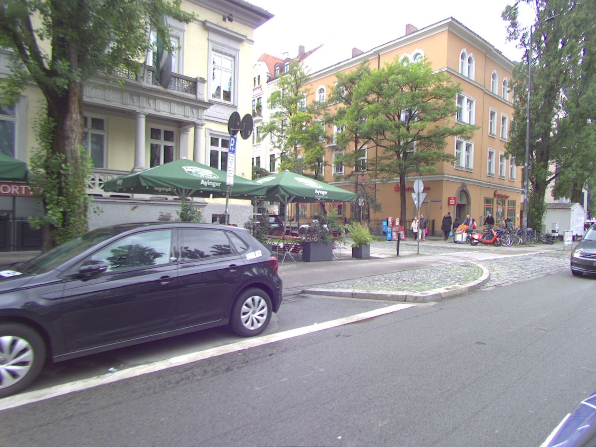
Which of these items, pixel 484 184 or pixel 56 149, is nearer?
pixel 56 149

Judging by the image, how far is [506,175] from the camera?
37.9 meters

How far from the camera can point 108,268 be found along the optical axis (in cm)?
363

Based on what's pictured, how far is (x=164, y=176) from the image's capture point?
8602mm

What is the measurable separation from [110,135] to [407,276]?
11971mm

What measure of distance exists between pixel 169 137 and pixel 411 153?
1791cm

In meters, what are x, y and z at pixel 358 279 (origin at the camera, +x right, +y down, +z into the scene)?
(1.41, 1.27, 8.62)

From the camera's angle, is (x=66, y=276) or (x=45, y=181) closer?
(x=66, y=276)

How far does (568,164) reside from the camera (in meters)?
25.7

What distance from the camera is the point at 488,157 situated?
35194 mm

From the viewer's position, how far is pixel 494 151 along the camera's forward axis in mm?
36334

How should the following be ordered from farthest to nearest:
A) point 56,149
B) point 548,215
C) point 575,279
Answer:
point 548,215 → point 575,279 → point 56,149

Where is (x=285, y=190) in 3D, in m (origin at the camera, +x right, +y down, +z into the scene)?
(-0.36, -0.91, 10.72)

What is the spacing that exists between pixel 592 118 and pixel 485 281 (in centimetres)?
2402

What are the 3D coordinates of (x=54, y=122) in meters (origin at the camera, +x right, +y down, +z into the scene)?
(-4.91, -1.96, 7.41)

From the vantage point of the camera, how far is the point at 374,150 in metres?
35.5

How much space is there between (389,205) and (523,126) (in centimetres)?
1199

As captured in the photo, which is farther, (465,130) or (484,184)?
(484,184)

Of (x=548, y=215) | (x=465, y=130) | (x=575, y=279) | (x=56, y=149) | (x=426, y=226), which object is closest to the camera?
(x=56, y=149)

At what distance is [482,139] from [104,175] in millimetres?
32093

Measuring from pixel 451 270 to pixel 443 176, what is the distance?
21.9 metres

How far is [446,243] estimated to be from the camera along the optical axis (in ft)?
73.8

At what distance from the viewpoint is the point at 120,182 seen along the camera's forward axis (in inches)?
375
